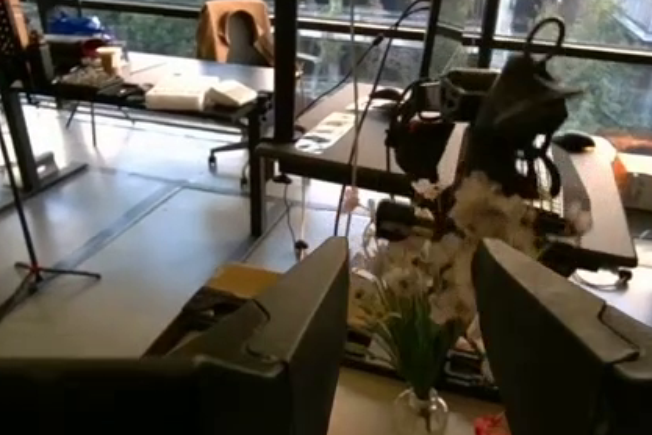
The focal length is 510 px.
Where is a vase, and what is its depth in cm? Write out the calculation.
Position in the image: (418, 412)
Endpoints: (393, 418), (447, 418)
Size in pixels = 447 - 393 = 54 px
True size: about 7.0 cm
Distance = focal length * true size / size in pixels = 510 * 7.0 / 54 = 66.1 cm
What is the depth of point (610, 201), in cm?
112.6
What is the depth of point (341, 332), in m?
0.09
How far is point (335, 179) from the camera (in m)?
1.05
